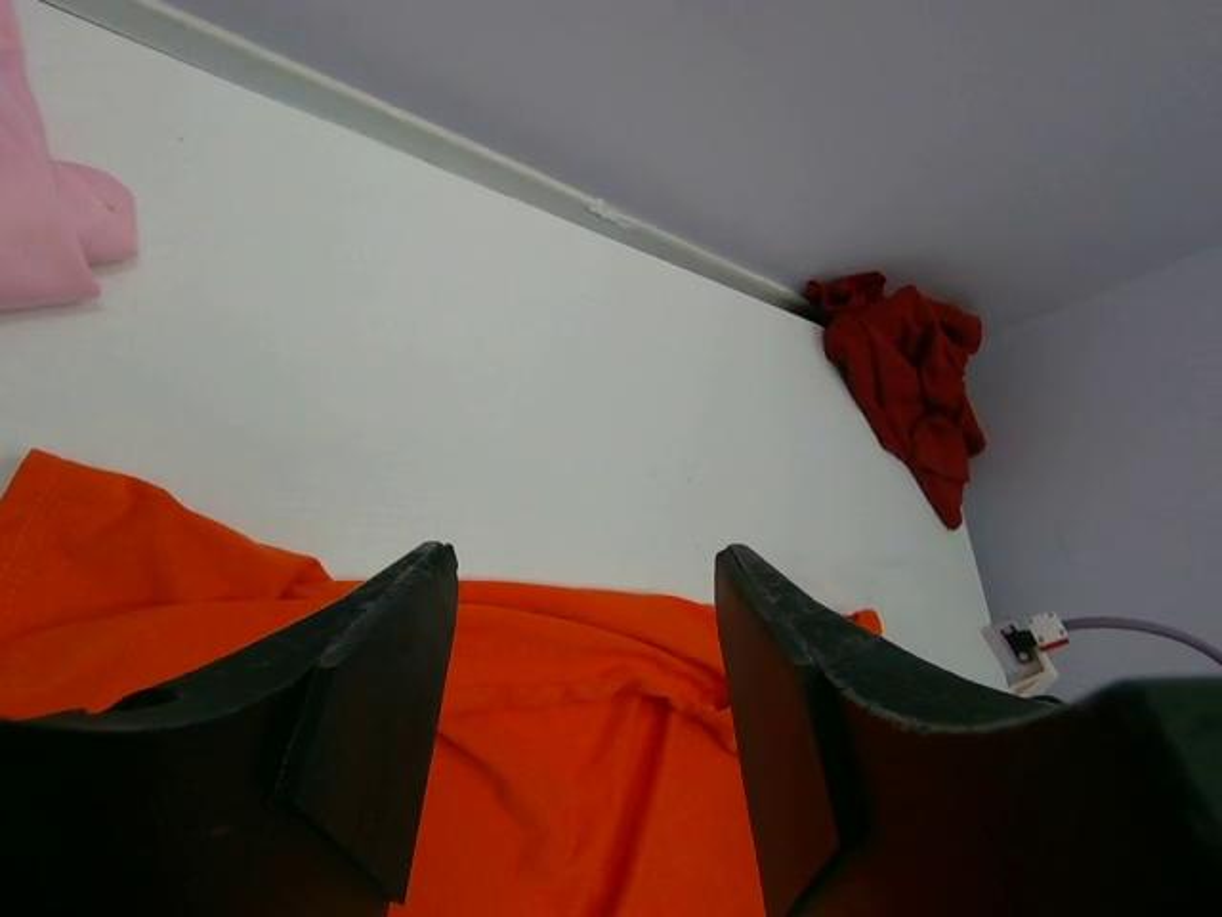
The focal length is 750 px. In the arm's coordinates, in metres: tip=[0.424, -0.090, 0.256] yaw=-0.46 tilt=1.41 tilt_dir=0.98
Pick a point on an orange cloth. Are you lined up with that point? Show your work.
Orange cloth: at (587, 788)
Where the gripper would land if lowered straight down: (242, 708)
Gap right in the image: about 0.188 m
Gap up in the image: about -0.023 m
Image right, in the arm's axes = (cos(yaw), sin(yaw)) = (cos(-0.46), sin(-0.46)) = (0.896, -0.444)
Image up, in the arm's axes = (-sin(yaw), cos(yaw)) = (0.444, 0.896)
Move = gap right * image right + gap up * image up = 0.188 * (0.896, -0.444) + (-0.023) * (0.444, 0.896) = (0.158, -0.104) m
New position = tip + move = (0.424, -0.090) + (0.158, -0.104) = (0.582, -0.194) m
Distance to move = sqrt(0.158^2 + (-0.104)^2) = 0.189 m
Lined up (within 0.02 m)? 0.189 >= 0.02, so no
